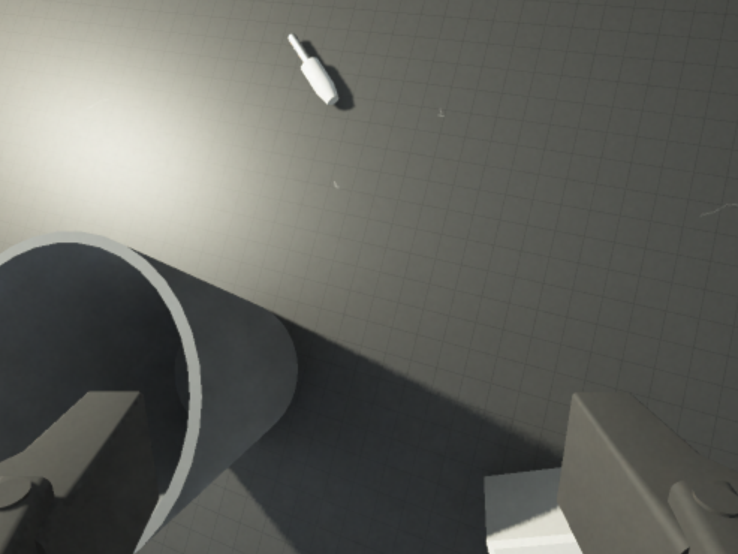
- From this vantage point, how far off is the point at (x=148, y=268) (mm)? Write numbers in words.
- One hundred nineteen millimetres
- From the camera, how far is the point at (x=327, y=340) (mm)? Write numbers in words.
- Two hundred eleven millimetres
- At what distance from the camera does the point at (x=608, y=315) appear (mm)? Write numbers in words.
- One hundred ninety millimetres
- What distance is the plug at (x=315, y=72) from the camera at (mm)? Write numbers in words.
- Two hundred fifteen millimetres
- depth of the cup at (x=101, y=339)
Use mm. Write numbers in words.
- One hundred seventy-nine millimetres
- If I'm looking through this camera, how far away is the point at (x=425, y=77) (mm)? Write numbers in words.
- Two hundred thirteen millimetres
- What's the depth of the block at (x=535, y=545) in this frame (mm)? Write numbers in words.
- One hundred thirty-one millimetres
